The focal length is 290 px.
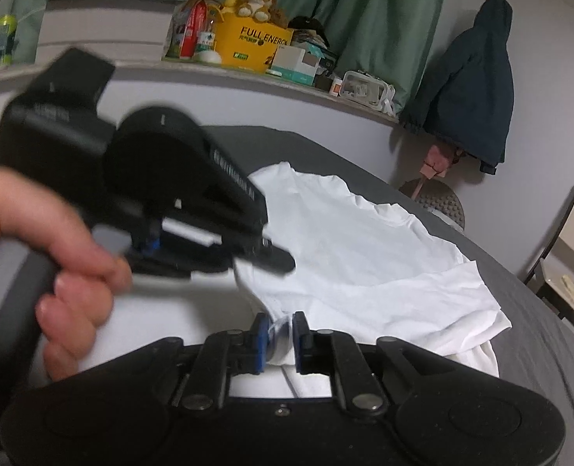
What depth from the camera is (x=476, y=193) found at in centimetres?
142.6

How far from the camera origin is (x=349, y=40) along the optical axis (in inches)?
48.95

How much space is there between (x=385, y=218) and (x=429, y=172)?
39.39 inches

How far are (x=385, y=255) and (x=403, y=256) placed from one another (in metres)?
0.04

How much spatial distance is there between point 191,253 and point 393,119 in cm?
132.1

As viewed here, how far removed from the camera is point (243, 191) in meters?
0.14

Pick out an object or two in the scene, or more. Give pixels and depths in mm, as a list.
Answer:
- navy jacket [468,86]: 1008 mm

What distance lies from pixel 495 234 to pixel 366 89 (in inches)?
43.27

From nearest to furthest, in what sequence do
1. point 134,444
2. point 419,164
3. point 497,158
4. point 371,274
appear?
point 134,444
point 371,274
point 497,158
point 419,164

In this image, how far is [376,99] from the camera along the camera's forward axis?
120.4 cm

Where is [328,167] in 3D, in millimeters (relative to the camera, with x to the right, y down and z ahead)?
(99, -157, 673)

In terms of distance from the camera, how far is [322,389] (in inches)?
7.48

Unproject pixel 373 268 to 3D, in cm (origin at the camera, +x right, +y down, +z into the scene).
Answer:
(11.2, 4.5, 36.2)

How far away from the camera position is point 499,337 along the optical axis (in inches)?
12.66

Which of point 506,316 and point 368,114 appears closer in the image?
point 506,316

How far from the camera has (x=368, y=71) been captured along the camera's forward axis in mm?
1236

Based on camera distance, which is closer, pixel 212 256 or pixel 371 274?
pixel 212 256
